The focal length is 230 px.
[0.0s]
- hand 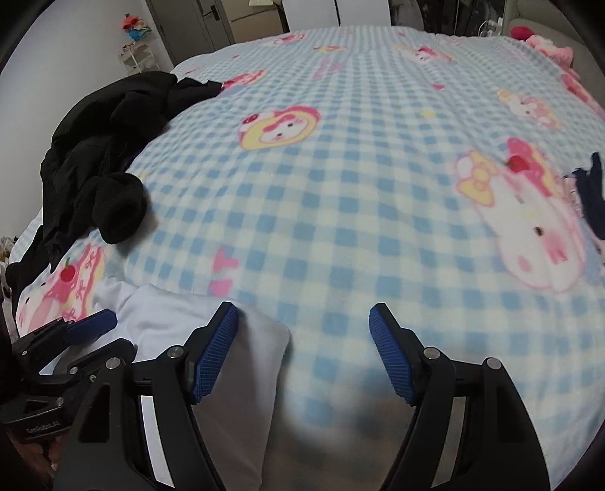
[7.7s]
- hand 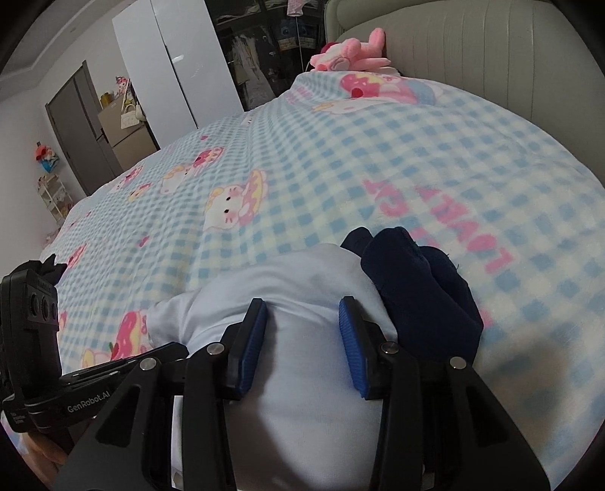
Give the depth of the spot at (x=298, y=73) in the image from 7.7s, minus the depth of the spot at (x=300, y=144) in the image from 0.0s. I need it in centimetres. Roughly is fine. 121 centimeters
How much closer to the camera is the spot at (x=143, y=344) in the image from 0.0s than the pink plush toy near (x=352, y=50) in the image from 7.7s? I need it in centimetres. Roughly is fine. 28 centimeters
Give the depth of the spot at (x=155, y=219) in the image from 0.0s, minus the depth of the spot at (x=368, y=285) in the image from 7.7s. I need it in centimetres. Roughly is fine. 9 centimeters
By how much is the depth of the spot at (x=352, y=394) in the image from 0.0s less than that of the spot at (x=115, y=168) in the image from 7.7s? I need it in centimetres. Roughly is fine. 182 centimeters
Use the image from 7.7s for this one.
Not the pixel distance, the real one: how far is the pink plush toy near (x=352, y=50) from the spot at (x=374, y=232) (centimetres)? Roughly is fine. 50 centimeters
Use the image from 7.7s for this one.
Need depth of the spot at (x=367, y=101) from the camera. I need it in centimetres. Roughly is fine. 30 centimeters
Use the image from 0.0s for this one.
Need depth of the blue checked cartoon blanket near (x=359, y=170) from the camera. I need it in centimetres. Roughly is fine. 18 centimeters
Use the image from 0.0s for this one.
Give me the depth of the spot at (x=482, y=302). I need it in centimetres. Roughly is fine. 11 centimeters
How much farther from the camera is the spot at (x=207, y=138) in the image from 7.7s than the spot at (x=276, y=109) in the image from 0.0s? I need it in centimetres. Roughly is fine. 47 centimeters
